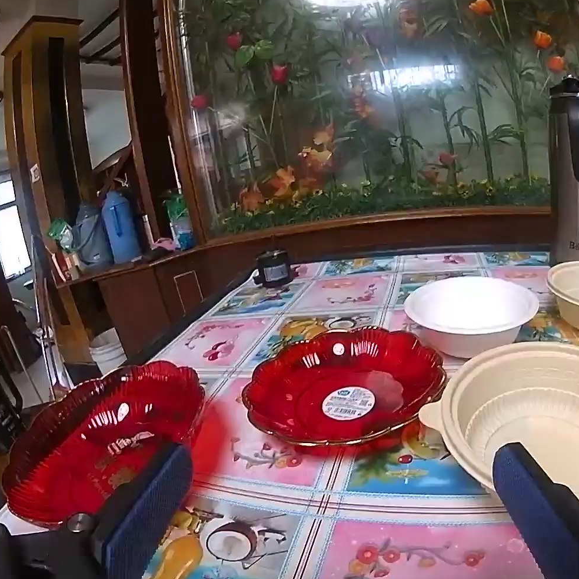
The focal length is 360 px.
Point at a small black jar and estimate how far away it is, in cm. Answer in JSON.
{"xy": [272, 266], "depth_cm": 60.8}
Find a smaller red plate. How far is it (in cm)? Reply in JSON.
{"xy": [343, 388], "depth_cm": 31.4}
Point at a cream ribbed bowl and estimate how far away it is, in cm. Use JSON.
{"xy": [549, 423], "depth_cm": 22.8}
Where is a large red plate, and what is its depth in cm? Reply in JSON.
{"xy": [102, 440], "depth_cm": 28.1}
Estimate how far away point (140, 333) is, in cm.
155.7
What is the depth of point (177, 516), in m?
0.204
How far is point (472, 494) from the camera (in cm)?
19.2
